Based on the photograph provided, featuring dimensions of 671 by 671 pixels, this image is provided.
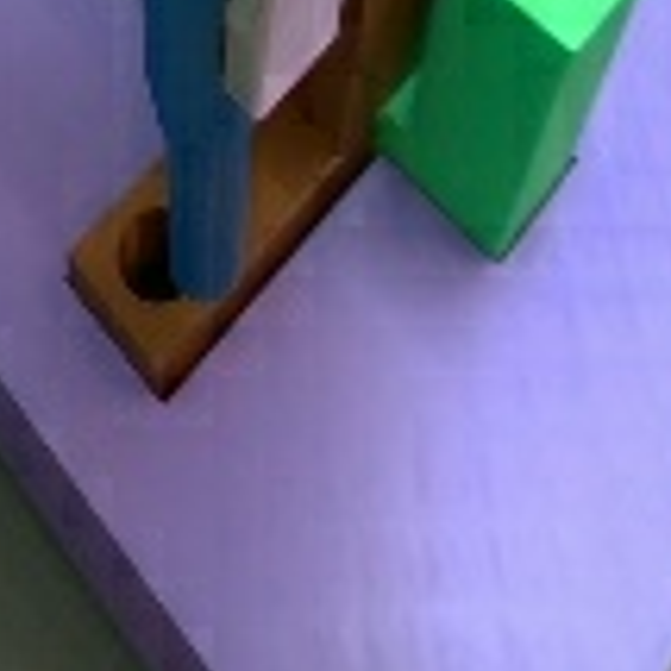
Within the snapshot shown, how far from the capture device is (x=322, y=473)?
213mm

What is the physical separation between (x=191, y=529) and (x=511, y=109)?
9.3 cm

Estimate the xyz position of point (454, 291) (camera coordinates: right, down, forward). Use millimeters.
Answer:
(26, -8, 235)

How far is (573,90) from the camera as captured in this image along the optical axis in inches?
8.31

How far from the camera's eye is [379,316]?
22.9 cm

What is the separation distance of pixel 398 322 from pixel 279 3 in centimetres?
11.3

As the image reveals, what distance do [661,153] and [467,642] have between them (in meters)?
0.110

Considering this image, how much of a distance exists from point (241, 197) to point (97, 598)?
0.348 feet

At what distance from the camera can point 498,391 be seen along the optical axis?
226 millimetres

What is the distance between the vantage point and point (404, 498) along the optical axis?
21.4 cm

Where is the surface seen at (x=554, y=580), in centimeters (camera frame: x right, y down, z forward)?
(4.2, 3.6, 21.2)

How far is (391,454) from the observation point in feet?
0.712

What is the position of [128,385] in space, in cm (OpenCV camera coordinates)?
(-4.5, 0.8, 21.4)

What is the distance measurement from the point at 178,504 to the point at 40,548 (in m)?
0.064

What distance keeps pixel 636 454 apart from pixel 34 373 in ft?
0.424

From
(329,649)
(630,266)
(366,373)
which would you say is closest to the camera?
(329,649)

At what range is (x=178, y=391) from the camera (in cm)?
21.5

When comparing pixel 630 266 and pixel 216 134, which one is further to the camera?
pixel 630 266

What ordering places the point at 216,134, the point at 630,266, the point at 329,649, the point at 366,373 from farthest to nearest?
the point at 630,266, the point at 366,373, the point at 329,649, the point at 216,134

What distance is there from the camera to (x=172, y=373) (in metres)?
0.211

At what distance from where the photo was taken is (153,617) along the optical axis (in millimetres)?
208

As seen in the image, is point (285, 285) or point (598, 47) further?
point (285, 285)

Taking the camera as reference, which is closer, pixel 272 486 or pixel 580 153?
pixel 272 486
